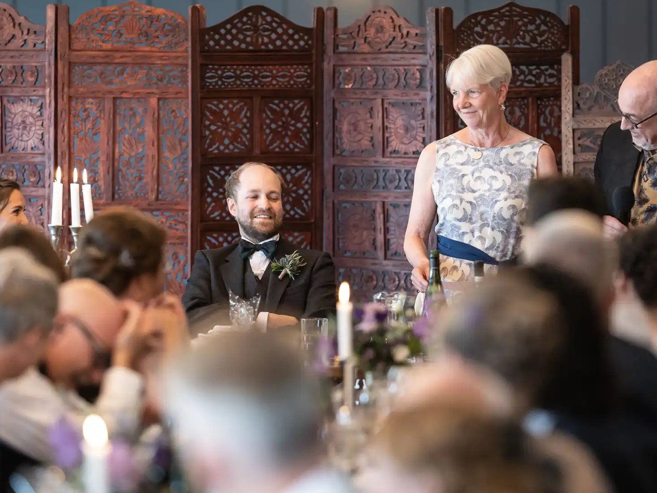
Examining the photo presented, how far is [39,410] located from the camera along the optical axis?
4267 mm

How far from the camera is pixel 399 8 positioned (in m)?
16.1

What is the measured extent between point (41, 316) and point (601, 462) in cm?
116

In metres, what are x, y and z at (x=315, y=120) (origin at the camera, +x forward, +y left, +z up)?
(12.22, 0.08, 0.76)

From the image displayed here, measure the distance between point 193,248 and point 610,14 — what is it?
18.2 feet

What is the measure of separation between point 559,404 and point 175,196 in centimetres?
930

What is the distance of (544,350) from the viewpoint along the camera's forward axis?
316 centimetres

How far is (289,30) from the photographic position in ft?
40.0

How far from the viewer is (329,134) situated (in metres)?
12.3

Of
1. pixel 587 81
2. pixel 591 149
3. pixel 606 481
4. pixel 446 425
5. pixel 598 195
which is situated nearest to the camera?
pixel 446 425

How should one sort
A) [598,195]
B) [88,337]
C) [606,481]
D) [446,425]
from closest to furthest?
[446,425] < [606,481] < [88,337] < [598,195]

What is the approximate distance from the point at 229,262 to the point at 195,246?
336cm

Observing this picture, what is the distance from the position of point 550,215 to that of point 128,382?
1400mm

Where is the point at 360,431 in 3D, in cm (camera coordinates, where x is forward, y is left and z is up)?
(420, -7, -38)

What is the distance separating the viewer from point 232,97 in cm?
1215

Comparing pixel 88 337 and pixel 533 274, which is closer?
pixel 533 274

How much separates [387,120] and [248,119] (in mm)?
846

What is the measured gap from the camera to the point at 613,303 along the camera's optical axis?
4.70 m

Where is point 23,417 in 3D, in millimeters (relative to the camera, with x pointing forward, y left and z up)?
(4239, 639, -358)

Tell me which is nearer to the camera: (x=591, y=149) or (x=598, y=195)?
(x=598, y=195)

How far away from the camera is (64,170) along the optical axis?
12340 mm

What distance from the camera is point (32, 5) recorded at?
1594 cm

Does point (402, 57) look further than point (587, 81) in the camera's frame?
No
